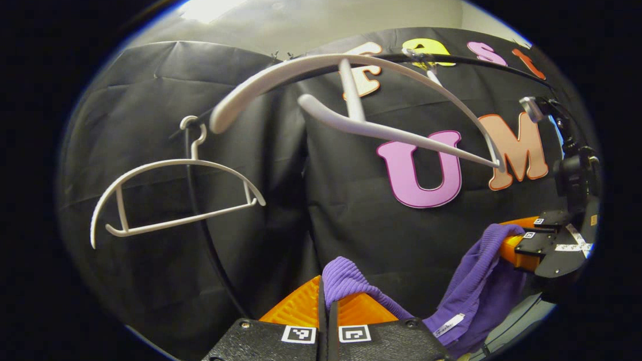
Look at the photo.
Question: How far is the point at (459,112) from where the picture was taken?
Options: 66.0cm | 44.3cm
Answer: 44.3cm

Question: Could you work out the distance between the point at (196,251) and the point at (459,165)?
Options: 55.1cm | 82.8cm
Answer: 82.8cm

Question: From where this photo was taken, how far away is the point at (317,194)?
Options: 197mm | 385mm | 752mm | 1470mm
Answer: 752mm

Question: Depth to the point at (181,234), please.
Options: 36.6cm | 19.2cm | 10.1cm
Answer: 36.6cm

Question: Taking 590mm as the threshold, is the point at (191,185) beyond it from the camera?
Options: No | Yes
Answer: No

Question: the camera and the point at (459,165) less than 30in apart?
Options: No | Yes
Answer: Yes

